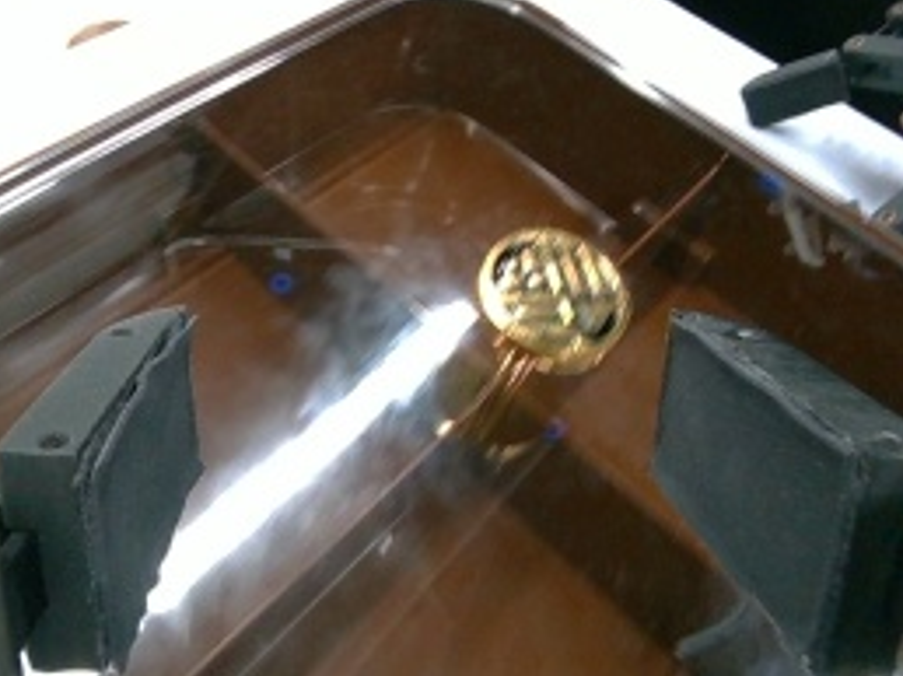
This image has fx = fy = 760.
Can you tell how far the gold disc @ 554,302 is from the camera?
161 millimeters.
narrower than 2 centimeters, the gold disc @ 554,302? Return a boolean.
false
